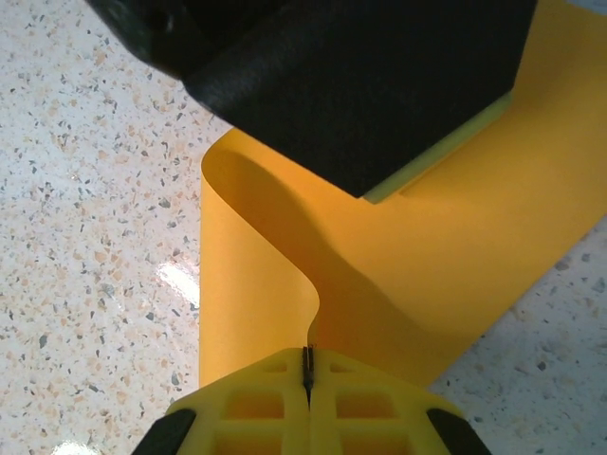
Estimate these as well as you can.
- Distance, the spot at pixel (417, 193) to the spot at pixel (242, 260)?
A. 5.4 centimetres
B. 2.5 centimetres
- A. 5.4 centimetres
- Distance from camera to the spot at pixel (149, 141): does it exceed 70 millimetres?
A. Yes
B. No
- A. Yes
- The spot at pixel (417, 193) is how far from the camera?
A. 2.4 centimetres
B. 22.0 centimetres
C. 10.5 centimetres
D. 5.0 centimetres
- C. 10.5 centimetres
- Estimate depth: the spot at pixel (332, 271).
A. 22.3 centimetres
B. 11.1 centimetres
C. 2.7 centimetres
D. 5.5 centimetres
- B. 11.1 centimetres
